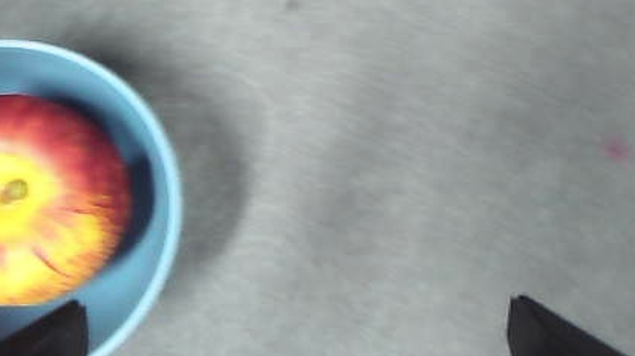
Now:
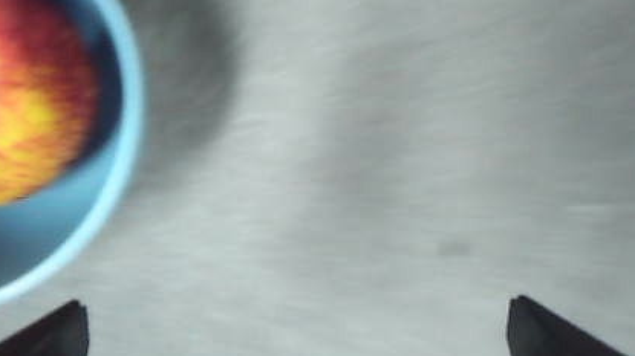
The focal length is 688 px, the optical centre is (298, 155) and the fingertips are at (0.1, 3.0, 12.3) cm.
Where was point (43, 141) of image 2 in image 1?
[88, 257]
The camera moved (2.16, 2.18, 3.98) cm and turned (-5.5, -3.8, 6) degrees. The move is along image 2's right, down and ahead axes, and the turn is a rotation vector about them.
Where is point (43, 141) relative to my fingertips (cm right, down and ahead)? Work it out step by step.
Match in image 1: (88, 257)
Lens distortion: small
With the camera's turn undone = (88, 257) rotated by (5.5, 3.8, -6) degrees = (147, 208)
Disparity in x = 147 - 43 = 104 px
Pixels from centre = 147 - 298 = -151 px
Depth = (focal length · move right - pixels from centre · move ahead) / disparity = (688 · 2.16 - (-151) · 3.98) / 104 = (1486.08 - (-600.98)) / 104 = 2087.06 / 104 = 20.1 cm
Right of the camera = (x - centre x) · depth / focal length = (43 - 298) · 20.1 / 688 = -7.4 cm
Down from the camera = (y - centre y) · depth / focal length = (141 - 155) · 20.1 / 688 = -0.4 cm
From the fingertips = (right, down, depth) - fingertips = (-7.4, -0.4, 20.1) - (0.1, 3.0, 12.3) = (-7.5, -3.4, 7.8) cm
Would the fingertips close on that exact spot? no
